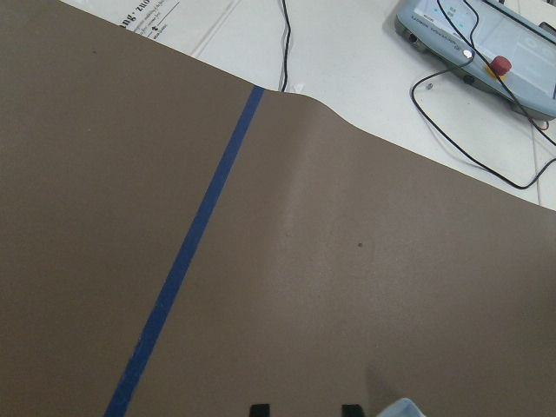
Point column 347, row 307 has a depth from the camera of 28.7 cm.
The distance between the camera and point column 401, row 151 comes out to 37.6 cm.
Comparing point column 505, row 41 with point column 15, row 57, the object at greater depth is point column 505, row 41.
